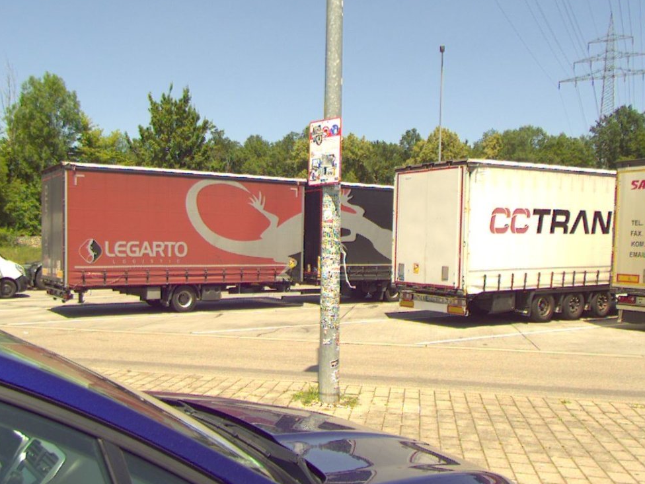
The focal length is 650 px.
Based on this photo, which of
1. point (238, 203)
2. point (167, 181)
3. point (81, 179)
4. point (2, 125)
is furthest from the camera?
point (2, 125)

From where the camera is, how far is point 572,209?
18.9m

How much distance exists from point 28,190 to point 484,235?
3186 centimetres

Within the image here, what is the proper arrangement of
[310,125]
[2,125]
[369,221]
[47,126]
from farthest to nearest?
[2,125]
[47,126]
[369,221]
[310,125]

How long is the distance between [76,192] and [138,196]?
1.76 metres

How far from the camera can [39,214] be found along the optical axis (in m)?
18.5

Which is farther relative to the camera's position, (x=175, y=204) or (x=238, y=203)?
(x=238, y=203)

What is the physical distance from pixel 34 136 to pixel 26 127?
10.6 ft

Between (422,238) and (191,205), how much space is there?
6647 millimetres

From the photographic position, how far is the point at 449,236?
54.6ft

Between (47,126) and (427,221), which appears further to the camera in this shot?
(47,126)

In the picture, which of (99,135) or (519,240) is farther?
(99,135)

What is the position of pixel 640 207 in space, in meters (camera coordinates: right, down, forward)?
(7.58, -0.75, 16.81)

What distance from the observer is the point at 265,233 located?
67.2 ft

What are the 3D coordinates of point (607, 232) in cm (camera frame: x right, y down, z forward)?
(692, -20, 1701)

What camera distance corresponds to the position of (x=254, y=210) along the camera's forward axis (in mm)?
20210

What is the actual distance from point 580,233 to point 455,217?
508 cm

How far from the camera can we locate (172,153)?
150 feet

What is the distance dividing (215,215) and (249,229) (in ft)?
4.21

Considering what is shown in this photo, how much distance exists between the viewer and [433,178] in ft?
55.9

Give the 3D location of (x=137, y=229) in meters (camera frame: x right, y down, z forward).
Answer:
(-5.22, -0.34, 17.86)

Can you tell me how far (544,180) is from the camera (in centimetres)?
1822

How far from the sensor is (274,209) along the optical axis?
2069 centimetres
